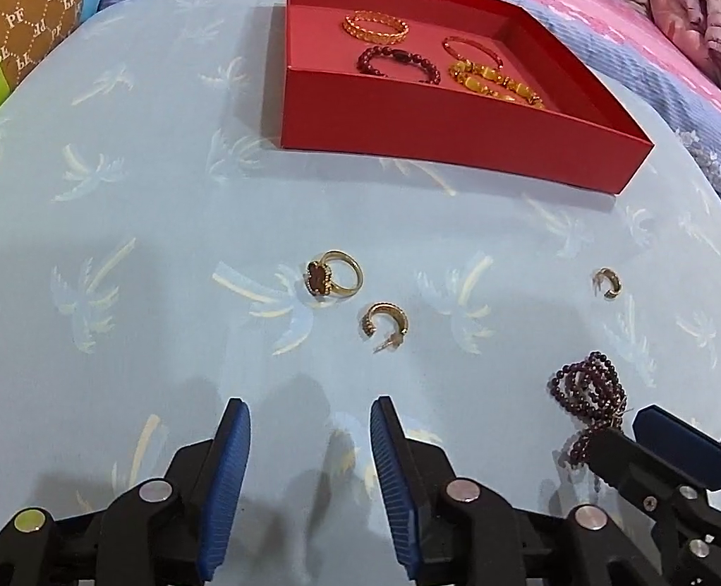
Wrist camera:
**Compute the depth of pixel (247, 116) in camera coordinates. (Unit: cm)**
About 23.1 centimeters.

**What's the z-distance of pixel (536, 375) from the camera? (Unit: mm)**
About 177 millimeters.

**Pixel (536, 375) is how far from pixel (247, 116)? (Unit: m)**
About 0.205 meters.

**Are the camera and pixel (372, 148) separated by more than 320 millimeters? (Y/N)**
N.

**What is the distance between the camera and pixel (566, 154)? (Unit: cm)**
About 23.6 centimeters.

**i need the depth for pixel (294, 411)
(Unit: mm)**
About 147 millimeters.

